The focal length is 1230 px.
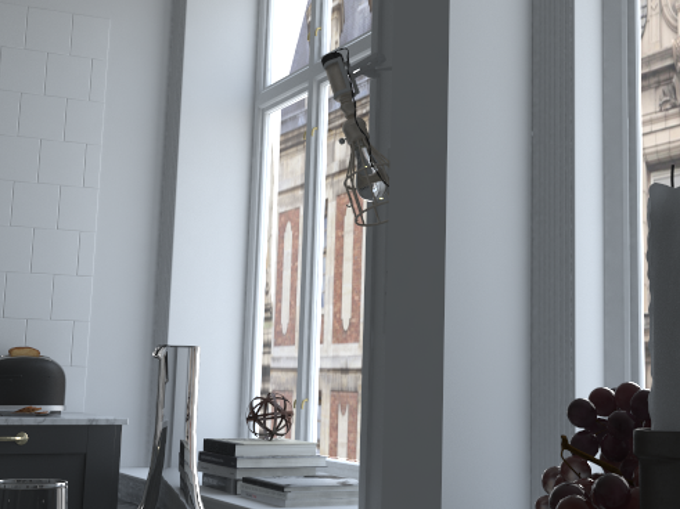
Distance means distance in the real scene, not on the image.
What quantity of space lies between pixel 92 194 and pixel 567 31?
2538 mm

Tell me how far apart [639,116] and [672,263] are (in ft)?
7.41

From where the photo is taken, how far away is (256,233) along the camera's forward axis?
485cm

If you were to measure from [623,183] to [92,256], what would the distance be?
2.49 m

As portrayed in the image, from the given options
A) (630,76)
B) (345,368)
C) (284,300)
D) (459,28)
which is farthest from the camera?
(284,300)

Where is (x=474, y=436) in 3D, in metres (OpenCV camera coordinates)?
(0.26, 0.35, 2.39)

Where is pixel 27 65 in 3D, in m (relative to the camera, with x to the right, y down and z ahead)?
(-1.17, -0.71, 4.67)

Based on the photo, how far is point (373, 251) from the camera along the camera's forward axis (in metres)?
3.09

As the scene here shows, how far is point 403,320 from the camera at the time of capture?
2.37 m

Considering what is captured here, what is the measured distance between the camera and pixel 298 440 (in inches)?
154

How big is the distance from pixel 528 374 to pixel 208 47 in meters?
2.69

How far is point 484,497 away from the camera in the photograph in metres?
2.41

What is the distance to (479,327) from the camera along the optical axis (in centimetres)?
243

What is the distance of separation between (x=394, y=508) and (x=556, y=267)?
2.07ft

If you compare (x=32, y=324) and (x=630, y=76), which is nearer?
(x=630, y=76)

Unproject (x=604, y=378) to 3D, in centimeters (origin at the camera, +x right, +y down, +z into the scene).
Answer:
(60, 28, 276)

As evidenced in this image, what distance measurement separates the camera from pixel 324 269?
427cm

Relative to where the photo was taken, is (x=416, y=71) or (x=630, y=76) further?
(x=630, y=76)

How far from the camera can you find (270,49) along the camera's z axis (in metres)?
4.91

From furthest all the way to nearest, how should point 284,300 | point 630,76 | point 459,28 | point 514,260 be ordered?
point 284,300
point 630,76
point 514,260
point 459,28

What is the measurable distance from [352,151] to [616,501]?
6.31ft

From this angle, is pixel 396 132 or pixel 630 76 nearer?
pixel 396 132

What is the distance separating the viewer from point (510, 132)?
257cm
